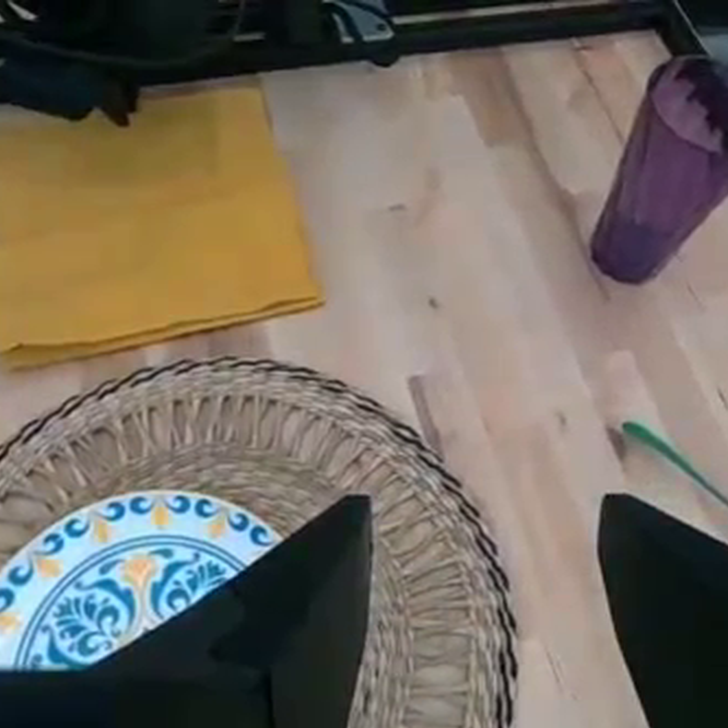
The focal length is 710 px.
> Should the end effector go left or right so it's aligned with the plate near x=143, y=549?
To reach the plate near x=143, y=549, the hand has to go left.
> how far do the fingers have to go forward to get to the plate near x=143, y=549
Looking down the gripper's axis, the fingertips are behind the plate near x=143, y=549 by 27.6 cm.
